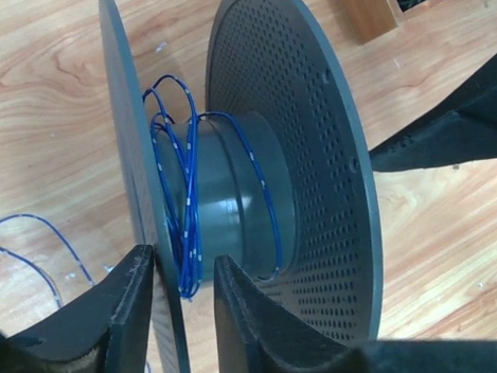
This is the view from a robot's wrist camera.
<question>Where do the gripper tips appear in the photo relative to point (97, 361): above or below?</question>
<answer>In the photo, the gripper tips are above point (97, 361).</answer>
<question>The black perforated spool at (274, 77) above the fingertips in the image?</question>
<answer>Yes.</answer>
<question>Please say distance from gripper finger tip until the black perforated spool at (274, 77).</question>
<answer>I'd put it at 8 cm.</answer>
